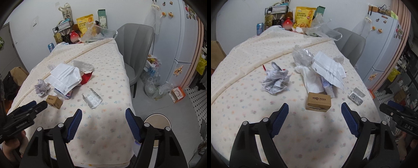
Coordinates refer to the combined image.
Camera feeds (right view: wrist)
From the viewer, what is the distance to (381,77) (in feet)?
3.548

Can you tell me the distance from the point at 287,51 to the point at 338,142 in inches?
13.52

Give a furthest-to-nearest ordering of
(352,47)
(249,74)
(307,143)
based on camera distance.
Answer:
(352,47), (249,74), (307,143)

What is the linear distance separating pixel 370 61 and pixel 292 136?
4.105 ft

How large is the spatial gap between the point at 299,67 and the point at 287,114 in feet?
0.473

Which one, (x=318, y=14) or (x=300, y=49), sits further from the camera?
(x=318, y=14)

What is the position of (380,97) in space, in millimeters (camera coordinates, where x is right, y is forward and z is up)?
(1582, 1412, -348)

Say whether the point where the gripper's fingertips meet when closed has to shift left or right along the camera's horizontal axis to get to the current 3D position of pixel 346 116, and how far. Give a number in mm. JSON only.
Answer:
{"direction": "right", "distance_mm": 42}

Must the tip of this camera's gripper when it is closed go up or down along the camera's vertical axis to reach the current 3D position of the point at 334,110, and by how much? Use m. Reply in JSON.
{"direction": "down", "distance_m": 0.030}

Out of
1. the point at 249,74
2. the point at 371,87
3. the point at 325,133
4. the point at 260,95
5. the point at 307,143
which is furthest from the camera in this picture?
the point at 371,87

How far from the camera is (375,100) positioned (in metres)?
1.296

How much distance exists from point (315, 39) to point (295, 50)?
11.67 inches

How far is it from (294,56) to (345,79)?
0.183 metres

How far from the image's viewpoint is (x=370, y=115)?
0.181 m

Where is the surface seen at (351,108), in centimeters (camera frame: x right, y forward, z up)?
(9.7, 18.8, -6.7)

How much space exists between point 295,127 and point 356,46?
2.602ft

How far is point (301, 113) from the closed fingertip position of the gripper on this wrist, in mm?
47

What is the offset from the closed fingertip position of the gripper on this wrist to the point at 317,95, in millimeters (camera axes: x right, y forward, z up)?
(7, 26, 9)

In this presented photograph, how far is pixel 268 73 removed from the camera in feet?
0.462

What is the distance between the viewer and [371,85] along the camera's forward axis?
120.9cm

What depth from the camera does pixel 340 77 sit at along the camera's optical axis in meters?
0.190

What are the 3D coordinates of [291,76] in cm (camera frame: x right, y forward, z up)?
(-6.6, 22.1, 1.9)

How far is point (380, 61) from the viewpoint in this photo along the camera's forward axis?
2.535 feet

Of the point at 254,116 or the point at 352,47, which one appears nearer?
the point at 254,116

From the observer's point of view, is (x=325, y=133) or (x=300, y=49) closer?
(x=325, y=133)

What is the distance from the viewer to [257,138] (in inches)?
3.58

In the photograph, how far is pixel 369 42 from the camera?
85.7cm
